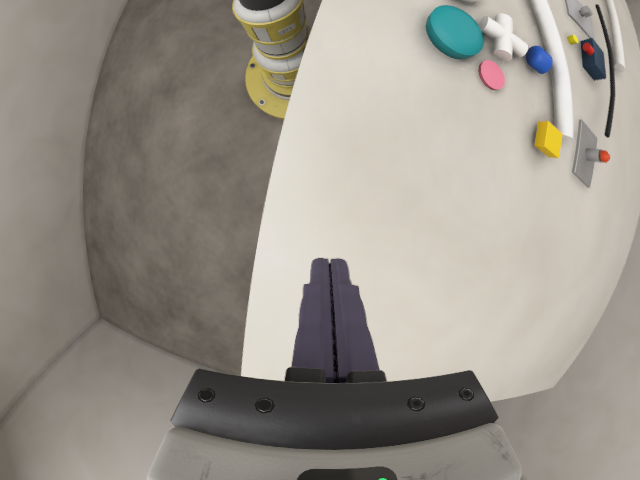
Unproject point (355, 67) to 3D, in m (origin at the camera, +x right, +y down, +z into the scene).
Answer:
(0.049, -0.239, 0.277)

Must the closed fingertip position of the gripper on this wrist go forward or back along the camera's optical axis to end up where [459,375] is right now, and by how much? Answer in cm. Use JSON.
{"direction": "back", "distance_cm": 11.3}

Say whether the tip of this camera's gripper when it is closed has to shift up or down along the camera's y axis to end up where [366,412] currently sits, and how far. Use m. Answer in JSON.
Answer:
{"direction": "down", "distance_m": 0.020}

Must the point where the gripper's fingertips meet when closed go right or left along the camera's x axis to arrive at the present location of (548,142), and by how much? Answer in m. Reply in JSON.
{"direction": "right", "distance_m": 0.374}

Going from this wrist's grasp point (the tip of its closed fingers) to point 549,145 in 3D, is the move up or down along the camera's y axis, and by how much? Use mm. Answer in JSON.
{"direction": "up", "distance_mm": 178}

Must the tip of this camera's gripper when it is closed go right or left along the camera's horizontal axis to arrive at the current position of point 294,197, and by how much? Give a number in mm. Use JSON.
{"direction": "left", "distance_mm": 42}

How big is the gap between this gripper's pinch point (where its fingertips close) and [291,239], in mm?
197

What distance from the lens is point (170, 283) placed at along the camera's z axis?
1.210 meters

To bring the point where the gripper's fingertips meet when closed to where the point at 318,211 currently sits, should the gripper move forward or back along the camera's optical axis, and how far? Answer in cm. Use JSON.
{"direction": "forward", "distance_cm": 17.6}

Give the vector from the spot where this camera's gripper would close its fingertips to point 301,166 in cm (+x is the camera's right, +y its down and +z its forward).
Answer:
(-3.2, -12.1, 15.6)

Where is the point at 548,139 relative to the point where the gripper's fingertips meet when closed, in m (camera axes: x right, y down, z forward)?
(0.374, -0.188, 0.086)

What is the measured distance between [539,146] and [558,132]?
0.057 metres

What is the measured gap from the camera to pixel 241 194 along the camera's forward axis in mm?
1052

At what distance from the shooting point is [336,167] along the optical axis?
0.323 meters

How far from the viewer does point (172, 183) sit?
103.4 centimetres

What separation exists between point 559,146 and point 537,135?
0.050 m

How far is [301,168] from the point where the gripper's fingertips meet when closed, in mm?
199

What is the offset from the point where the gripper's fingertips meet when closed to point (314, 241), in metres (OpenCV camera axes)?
(-0.014, -0.018, 0.190)

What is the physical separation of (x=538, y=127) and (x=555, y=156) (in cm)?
5.9

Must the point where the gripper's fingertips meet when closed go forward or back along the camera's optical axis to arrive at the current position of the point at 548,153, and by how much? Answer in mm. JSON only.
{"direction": "forward", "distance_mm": 105}
